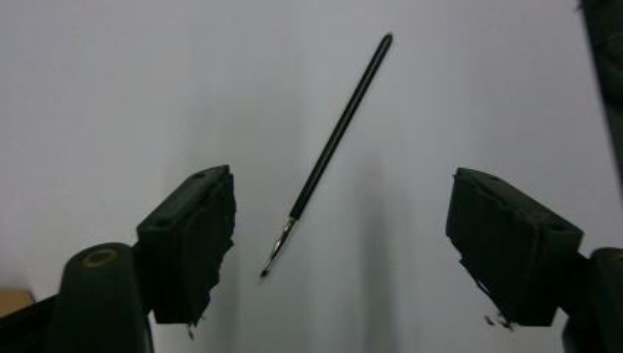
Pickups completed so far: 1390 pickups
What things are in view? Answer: A thin black brush with a silver ferrule, two dark gripper fingers, a tan object at the left edge and something dark at the top right are in view on a pale surface.
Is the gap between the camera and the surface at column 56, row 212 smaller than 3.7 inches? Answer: Nope
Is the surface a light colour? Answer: Yes, the surface is a light whitish grey.
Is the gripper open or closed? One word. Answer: Open
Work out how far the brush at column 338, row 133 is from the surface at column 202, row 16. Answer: Straight line: 4.7 inches.
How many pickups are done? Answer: So far, 1390 pickups are done.
